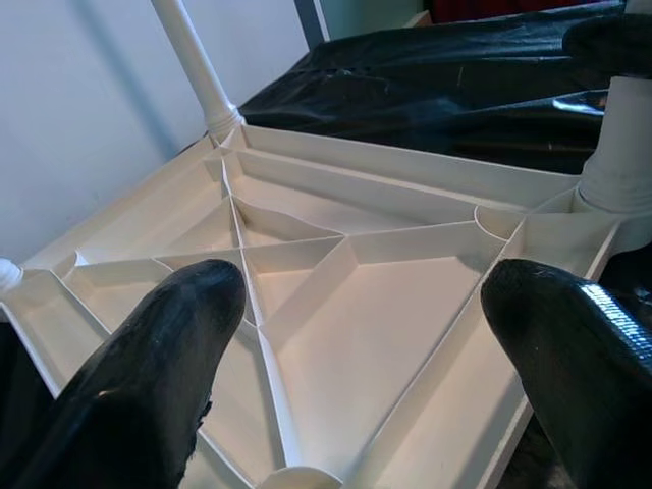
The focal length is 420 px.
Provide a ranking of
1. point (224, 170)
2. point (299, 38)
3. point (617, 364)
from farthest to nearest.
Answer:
point (299, 38) → point (224, 170) → point (617, 364)

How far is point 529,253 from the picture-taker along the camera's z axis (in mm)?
212

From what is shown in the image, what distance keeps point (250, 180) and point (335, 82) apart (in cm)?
27.9

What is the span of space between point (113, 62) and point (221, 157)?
0.742 ft

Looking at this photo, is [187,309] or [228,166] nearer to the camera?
[187,309]

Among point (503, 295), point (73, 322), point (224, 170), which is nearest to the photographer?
point (503, 295)

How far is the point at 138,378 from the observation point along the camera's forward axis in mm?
60

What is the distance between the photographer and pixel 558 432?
0.08 meters

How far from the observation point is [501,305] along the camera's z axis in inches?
3.68

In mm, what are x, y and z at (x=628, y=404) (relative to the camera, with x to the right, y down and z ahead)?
(44, 24, 60)

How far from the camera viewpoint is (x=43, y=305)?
342 millimetres

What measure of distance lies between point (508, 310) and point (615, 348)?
0.03 meters

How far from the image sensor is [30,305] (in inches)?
13.40

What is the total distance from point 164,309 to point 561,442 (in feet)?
0.25

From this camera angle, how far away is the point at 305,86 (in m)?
0.69

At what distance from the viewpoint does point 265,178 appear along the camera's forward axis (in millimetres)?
444

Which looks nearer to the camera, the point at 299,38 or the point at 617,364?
the point at 617,364

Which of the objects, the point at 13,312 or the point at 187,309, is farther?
the point at 13,312

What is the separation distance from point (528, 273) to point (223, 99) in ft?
1.58

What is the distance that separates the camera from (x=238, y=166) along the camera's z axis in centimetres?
48.6

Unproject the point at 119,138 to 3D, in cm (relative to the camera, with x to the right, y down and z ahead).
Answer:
(-29.5, -14.6, 57.4)

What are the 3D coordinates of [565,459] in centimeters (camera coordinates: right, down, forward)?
(4.2, 3.9, 7.3)

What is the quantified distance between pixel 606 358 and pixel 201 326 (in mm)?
69
